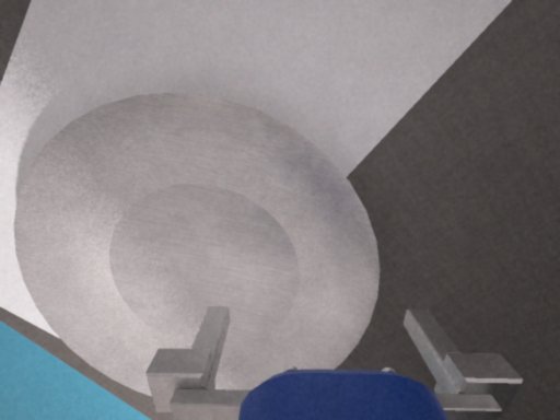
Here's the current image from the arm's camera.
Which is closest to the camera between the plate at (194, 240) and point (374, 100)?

Point (374, 100).

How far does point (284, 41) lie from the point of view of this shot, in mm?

139 mm.

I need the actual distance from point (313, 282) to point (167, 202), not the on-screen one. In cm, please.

12.0 cm.

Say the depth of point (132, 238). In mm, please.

180 mm.

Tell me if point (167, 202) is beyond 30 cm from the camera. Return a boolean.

False

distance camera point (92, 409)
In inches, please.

51.3 in.

